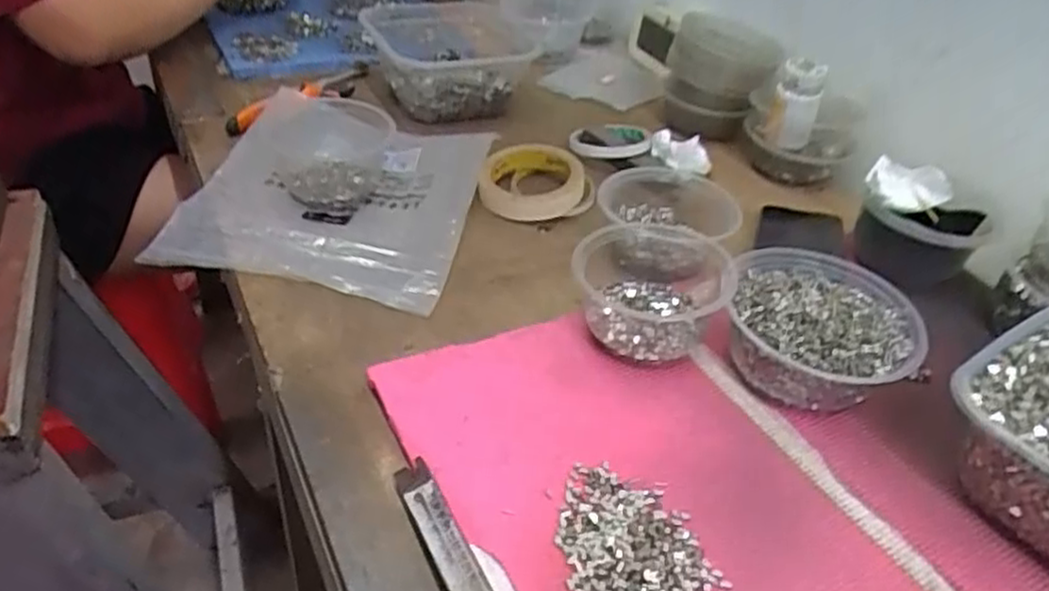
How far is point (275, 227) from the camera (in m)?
0.66
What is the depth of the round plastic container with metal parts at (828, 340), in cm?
53.5
